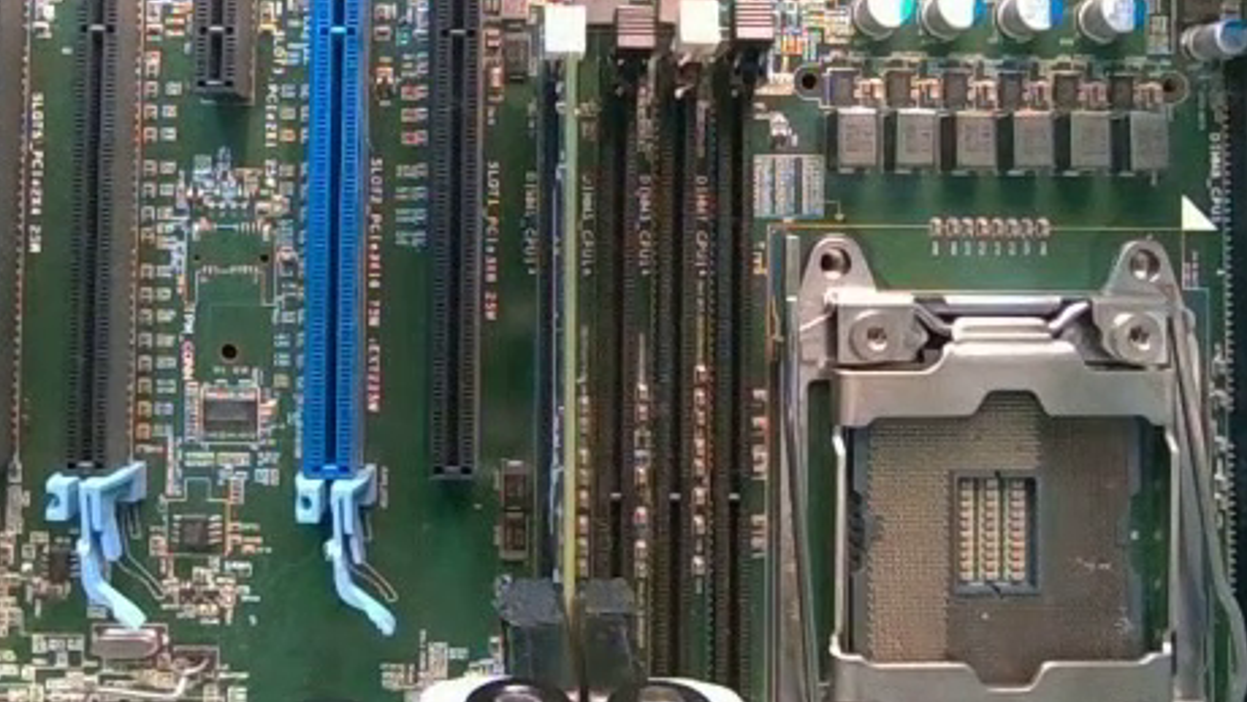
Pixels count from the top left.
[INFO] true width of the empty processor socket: 47 millimeters
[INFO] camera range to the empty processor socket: 188 millimeters
